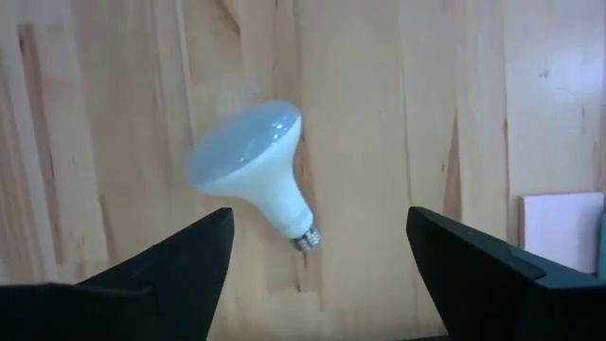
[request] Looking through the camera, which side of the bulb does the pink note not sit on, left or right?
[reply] Left
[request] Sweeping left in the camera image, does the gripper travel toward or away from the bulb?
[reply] Toward
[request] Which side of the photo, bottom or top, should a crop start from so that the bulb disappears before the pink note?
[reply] Top
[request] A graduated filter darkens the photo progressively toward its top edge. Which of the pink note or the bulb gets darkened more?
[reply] The bulb
